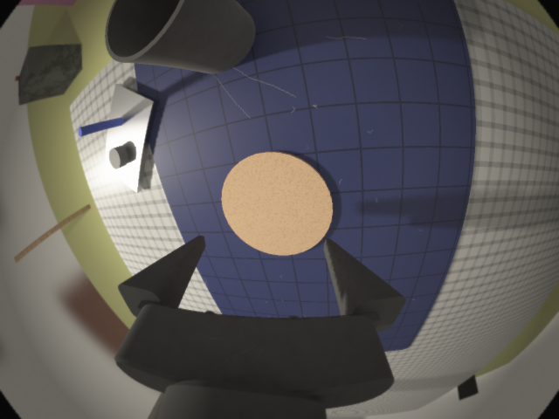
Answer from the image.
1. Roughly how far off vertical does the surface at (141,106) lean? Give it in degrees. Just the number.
90
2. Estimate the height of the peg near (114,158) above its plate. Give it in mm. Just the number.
13
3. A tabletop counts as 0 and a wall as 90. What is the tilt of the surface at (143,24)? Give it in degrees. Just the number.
90
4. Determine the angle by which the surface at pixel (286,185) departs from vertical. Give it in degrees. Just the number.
90
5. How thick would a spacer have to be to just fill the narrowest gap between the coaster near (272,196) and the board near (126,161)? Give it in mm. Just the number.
103
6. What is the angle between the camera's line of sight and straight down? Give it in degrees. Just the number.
30
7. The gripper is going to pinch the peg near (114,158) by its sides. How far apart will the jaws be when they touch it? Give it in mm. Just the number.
26
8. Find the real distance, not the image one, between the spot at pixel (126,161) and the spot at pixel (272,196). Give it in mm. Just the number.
178
